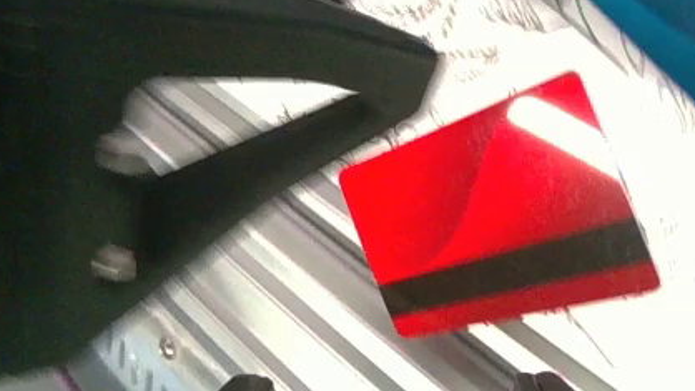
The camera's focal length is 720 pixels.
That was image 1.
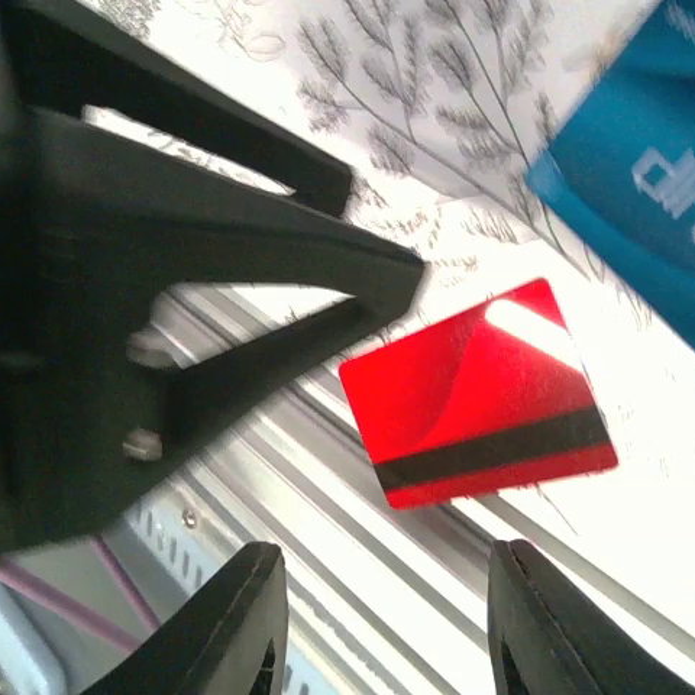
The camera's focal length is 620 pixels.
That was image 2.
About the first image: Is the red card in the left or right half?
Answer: Right
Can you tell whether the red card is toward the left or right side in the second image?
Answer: Right
